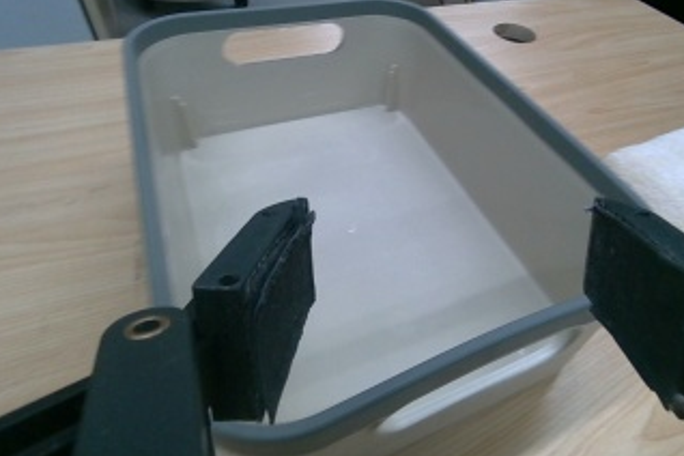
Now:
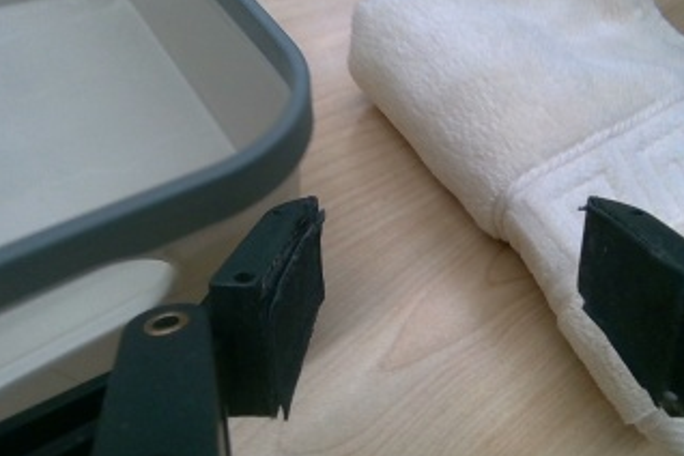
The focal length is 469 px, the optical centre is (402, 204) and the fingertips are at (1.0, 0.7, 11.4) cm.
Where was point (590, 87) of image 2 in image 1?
out of view
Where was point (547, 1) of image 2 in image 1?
out of view
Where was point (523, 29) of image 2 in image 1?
out of view
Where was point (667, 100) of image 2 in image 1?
out of view
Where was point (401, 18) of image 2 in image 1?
[651, 171]
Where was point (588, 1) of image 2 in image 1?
out of view
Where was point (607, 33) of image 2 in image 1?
out of view
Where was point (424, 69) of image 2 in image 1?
[676, 214]
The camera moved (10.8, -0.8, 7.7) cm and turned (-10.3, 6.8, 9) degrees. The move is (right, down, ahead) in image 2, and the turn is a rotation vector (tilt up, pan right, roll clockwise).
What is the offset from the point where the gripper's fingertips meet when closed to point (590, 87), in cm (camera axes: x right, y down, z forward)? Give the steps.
In image 1: out of view, so can't triangulate
Depth ≈ 18.9 cm
Right of the camera = (x − centre x) × depth ÷ focal length = (590 − 402) × 18.9 ÷ 469 = 7.6 cm
Down from the camera = (y − centre y) × depth ÷ focal length = (87 − 204) × 18.9 ÷ 469 = -4.7 cm
From the fingertips = (right, down, depth) − fingertips = (7.6, -4.7, 18.9) − (1.0, 0.7, 11.4) = (6.6, -5.4, 7.5) cm
Would closing now pinch that exact spot? no
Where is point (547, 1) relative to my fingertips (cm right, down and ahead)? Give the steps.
In image 1: out of view, so can't triangulate
Depth ≈ 23.7 cm
Right of the camera ≈ 7.4 cm
Down from the camera ≈ -10.4 cm
From the fingertips = (right, down, depth) − fingertips = (7.4, -10.4, 23.7) − (1.0, 0.7, 11.4) = (6.4, -11.1, 12.3) cm
Would closing now pinch that exact spot? no
